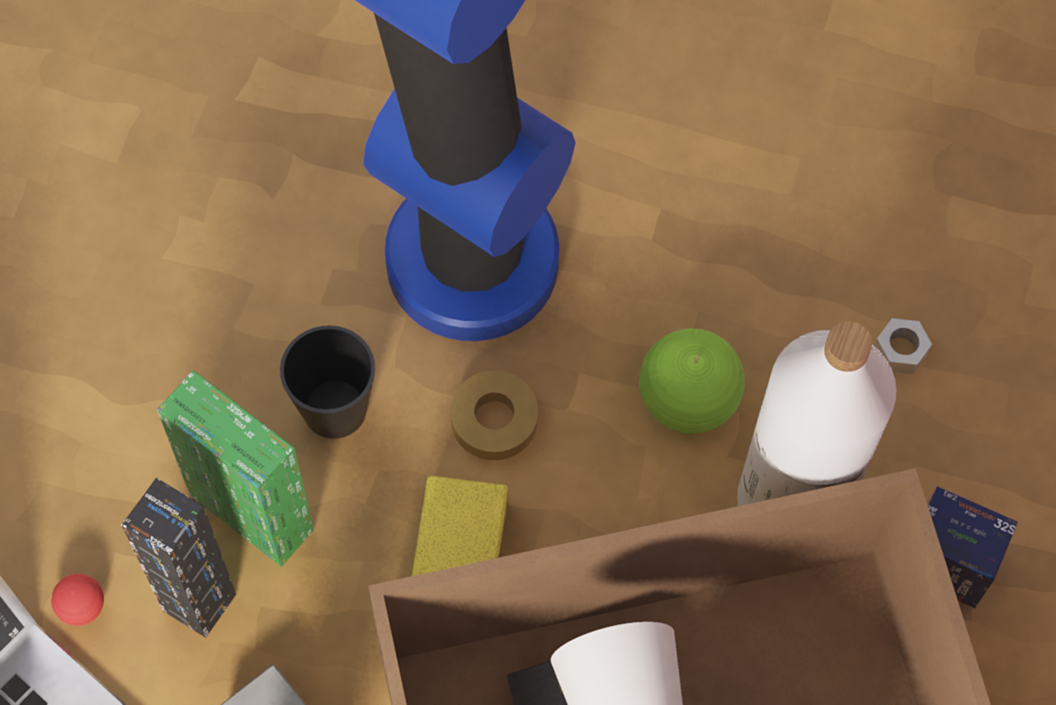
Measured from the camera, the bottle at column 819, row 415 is 1.5 metres away.
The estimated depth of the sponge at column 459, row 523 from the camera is 1.7 metres.
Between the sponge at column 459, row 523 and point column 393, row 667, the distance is 0.2 metres.
